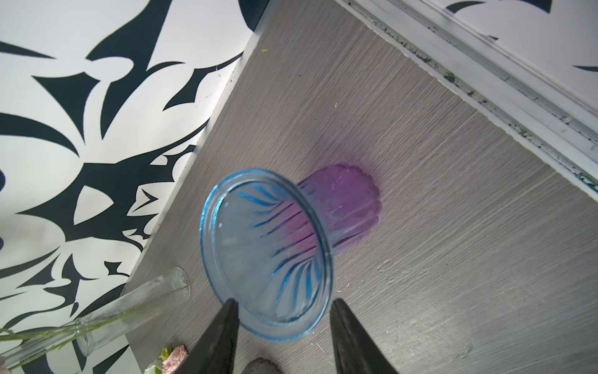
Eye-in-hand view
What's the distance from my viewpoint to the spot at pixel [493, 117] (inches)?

9.2 in

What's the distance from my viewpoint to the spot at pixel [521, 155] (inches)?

8.8 in

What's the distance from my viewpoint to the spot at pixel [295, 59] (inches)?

13.6 in

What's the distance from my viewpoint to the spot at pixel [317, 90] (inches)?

13.1 in

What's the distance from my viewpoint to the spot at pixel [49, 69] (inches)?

10.5 in

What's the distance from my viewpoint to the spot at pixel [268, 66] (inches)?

14.6 in

